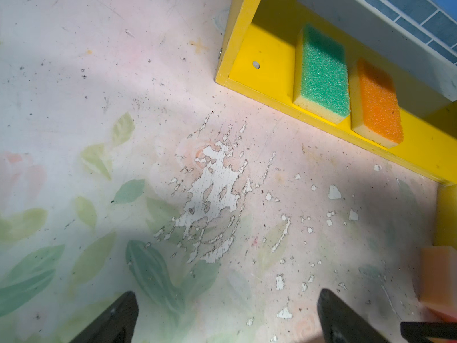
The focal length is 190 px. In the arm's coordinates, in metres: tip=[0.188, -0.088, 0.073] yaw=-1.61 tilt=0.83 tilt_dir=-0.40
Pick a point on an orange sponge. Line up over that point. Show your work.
Orange sponge: pixel (378, 100)
Spot straight below the gripper: (192, 280)
Error right in the picture ≈ 0.244 m
Error up in the picture ≈ 0.206 m
Picture right, in the arm's axes = (cos(yaw), sin(yaw)) = (cos(-1.61), sin(-1.61)) = (-0.039, -0.999)
Picture up, in the arm's axes = (-sin(yaw), cos(yaw)) = (0.999, -0.039)
Move = error right × picture right + error up × picture up = 0.244 × (-0.039, -0.999) + 0.206 × (0.999, -0.039) = (0.196, -0.252) m
New position = tip + move = (0.188, -0.088) + (0.196, -0.252) = (0.384, -0.340) m
Distance to move = √(0.196² + (-0.252)²) = 0.319 m
Lined up before the move (within 0.02 m)? 0.319 ≥ 0.02, so no
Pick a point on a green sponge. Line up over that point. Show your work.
Green sponge: pixel (325, 74)
Spot straight below the gripper: (192, 280)
Error right in the picture ≈ 0.150 m
Error up in the picture ≈ 0.216 m
Picture right, in the arm's axes = (cos(yaw), sin(yaw)) = (cos(-1.61), sin(-1.61)) = (-0.039, -0.999)
Picture up, in the arm's axes = (-sin(yaw), cos(yaw)) = (0.999, -0.039)
Move = error right × picture right + error up × picture up = 0.150 × (-0.039, -0.999) + 0.216 × (0.999, -0.039) = (0.210, -0.158) m
New position = tip + move = (0.188, -0.088) + (0.210, -0.158) = (0.398, -0.246) m
Distance to move = √(0.210² + (-0.158)²) = 0.263 m
Lined up before the move (within 0.02 m)? 0.263 ≥ 0.02, so no
